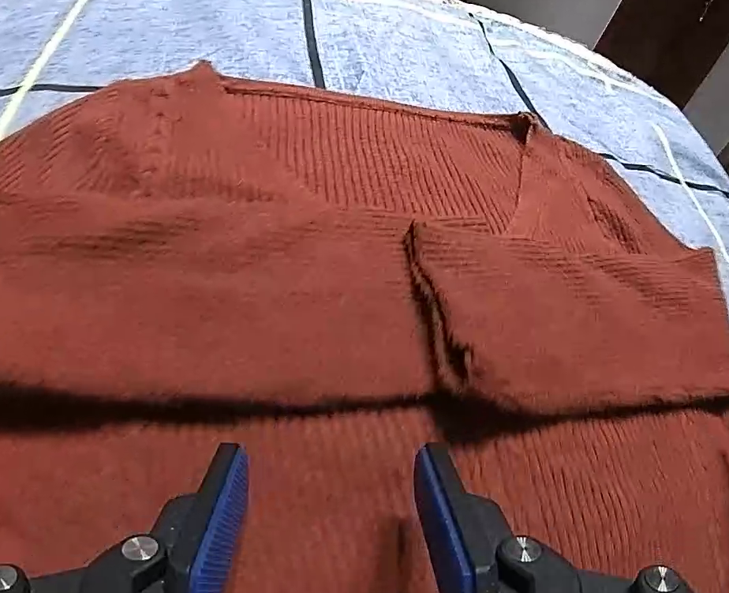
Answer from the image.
point (542, 266) camera depth ... 20 centimetres
camera range to point (661, 227) ... 28 centimetres
line length point (712, 406) to point (542, 266) ... 12 centimetres
point (712, 406) vs point (141, 410) closest ... point (141, 410)
distance from camera to point (245, 366) ... 14 centimetres
point (531, 414) depth ... 16 centimetres
lens-to-point (649, 538) distance ... 15 centimetres
